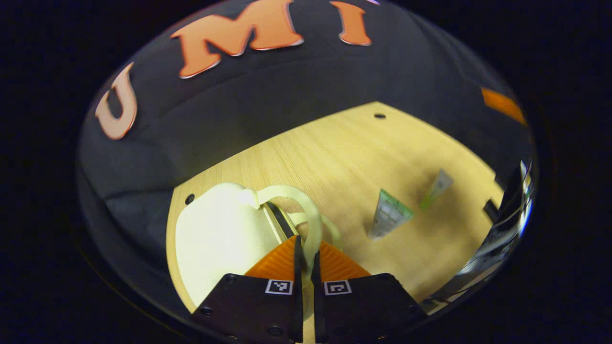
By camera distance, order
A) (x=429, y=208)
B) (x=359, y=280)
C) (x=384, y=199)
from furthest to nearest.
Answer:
(x=429, y=208)
(x=384, y=199)
(x=359, y=280)

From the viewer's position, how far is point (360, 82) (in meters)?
0.447

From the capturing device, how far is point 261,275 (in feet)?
0.228

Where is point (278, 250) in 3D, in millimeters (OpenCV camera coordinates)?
(-21, 67, 105)

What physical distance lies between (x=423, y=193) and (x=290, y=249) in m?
0.308

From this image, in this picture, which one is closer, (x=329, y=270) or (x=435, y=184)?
(x=329, y=270)

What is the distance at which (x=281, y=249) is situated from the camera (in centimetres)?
10.6

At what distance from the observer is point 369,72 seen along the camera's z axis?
15.97 inches

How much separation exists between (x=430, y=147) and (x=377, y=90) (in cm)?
32.7

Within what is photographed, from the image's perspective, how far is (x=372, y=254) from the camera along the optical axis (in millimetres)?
205

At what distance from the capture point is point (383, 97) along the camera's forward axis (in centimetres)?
49.1

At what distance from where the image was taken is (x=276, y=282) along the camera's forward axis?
0.059 m

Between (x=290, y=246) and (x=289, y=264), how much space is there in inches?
1.08

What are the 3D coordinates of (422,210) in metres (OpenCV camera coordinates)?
(0.234, 0.080, 0.231)

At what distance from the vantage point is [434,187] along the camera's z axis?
24.0 centimetres

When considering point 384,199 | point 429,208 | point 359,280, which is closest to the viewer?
point 359,280

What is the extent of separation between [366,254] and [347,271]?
0.175 metres

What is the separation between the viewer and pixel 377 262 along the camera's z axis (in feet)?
0.633

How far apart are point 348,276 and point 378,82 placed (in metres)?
0.651

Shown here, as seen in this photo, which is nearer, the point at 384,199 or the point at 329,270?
the point at 329,270

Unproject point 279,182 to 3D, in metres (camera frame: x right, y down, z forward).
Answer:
(-0.061, 0.020, 0.354)

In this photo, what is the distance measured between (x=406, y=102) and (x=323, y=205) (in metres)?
0.624
